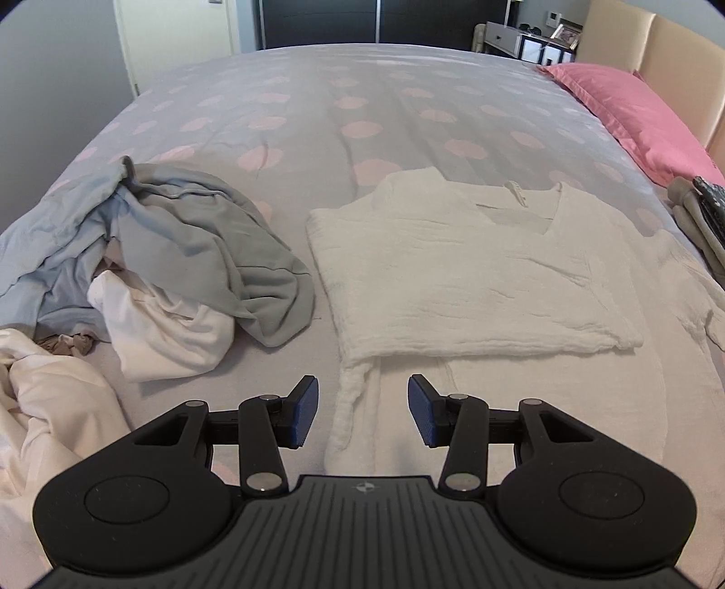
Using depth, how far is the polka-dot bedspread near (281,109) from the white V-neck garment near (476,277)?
~52.4 cm

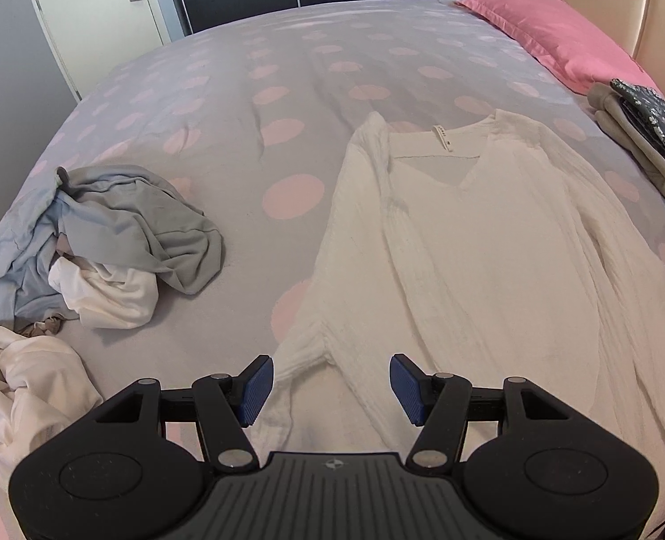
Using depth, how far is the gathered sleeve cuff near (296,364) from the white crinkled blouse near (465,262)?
~17.8 cm

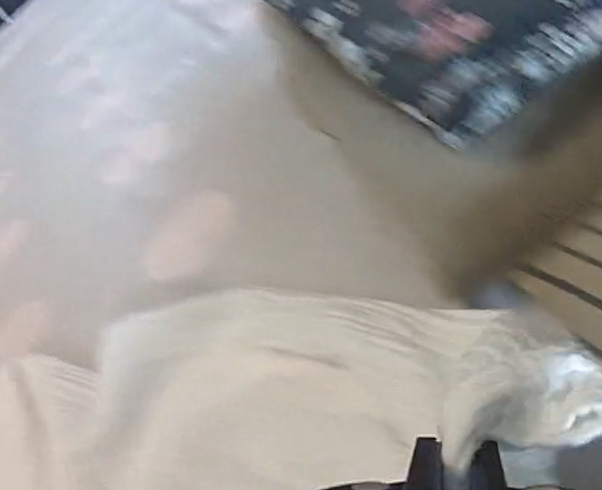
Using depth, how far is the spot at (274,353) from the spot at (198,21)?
~46.3 cm

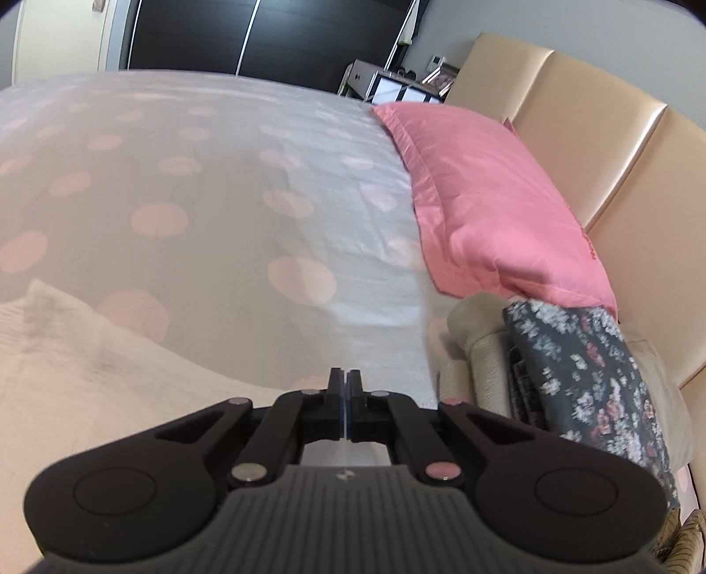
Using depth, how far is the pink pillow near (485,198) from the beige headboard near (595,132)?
~52.6 cm

